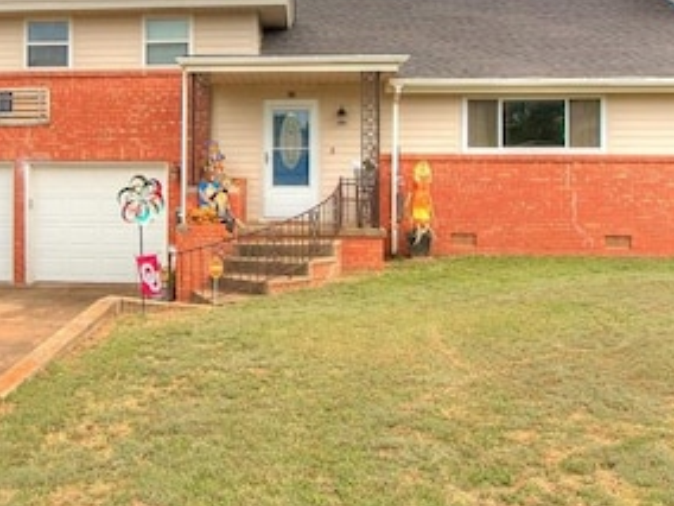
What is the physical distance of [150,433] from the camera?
4504mm

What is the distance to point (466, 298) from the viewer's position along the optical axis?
9.08 metres

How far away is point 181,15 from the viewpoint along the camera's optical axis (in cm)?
1197

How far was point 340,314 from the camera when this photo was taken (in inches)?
319

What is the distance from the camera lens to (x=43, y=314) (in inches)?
354

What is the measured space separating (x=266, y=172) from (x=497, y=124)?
4243 mm

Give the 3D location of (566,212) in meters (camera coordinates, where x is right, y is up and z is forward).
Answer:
(3.90, 0.78, 12.95)

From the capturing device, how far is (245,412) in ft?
16.2

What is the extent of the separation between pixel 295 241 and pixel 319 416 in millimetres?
6103

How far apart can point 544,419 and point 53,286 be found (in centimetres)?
944

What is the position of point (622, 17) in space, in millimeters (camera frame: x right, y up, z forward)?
(5844, 4981, 15148)

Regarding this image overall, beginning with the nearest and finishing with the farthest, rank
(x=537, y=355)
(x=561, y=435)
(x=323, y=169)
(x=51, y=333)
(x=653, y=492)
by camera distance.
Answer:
1. (x=653, y=492)
2. (x=561, y=435)
3. (x=537, y=355)
4. (x=51, y=333)
5. (x=323, y=169)

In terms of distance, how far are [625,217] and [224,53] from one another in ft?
25.0

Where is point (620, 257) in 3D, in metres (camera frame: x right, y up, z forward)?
(4.71, 0.00, 12.86)

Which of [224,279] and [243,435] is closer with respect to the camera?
[243,435]

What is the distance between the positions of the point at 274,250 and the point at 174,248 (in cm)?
159

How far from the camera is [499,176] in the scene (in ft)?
42.0

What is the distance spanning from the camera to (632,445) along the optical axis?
4.57 metres

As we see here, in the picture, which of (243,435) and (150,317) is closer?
(243,435)

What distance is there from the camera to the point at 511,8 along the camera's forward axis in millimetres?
15695

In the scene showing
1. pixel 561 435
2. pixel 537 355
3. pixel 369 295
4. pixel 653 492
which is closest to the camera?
pixel 653 492

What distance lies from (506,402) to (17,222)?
990 cm
